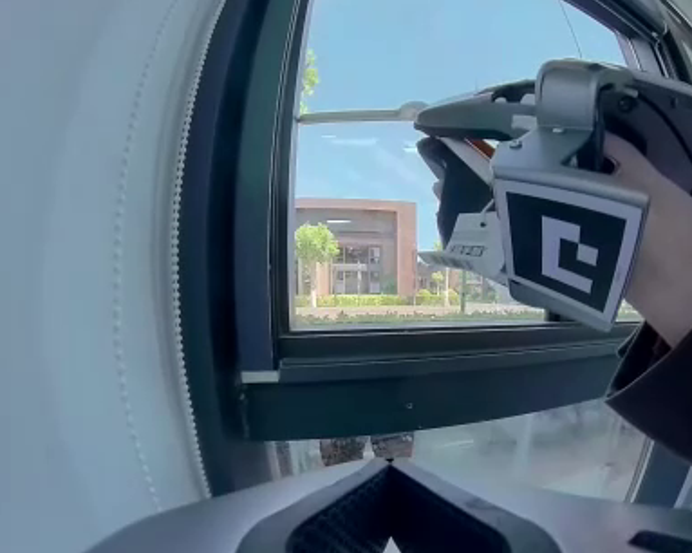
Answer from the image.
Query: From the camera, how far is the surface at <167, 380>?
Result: 17.3 cm
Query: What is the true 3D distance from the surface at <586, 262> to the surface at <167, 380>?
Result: 24.7 cm
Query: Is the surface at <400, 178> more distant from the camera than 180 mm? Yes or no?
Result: yes
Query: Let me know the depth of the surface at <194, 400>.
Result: 18.9 cm
